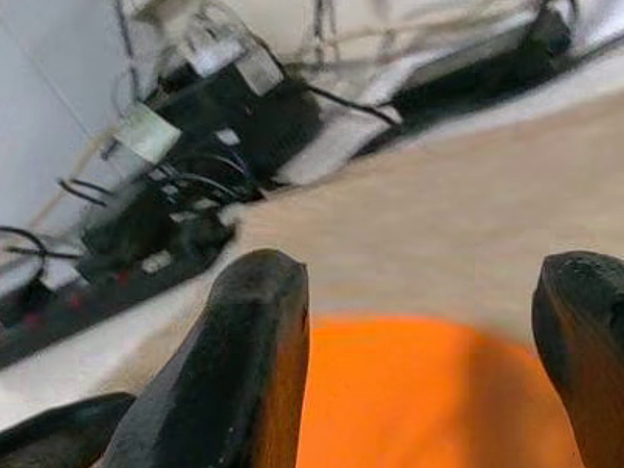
From the viewpoint of this photo, pixel (445, 67) is 0.463 m away.
Looking through the camera, pixel (389, 10) is about 0.521 m away.
The depth at pixel (30, 293) is 0.597 m.
In camera coordinates, pixel (442, 302) has a depth of 0.260 m.
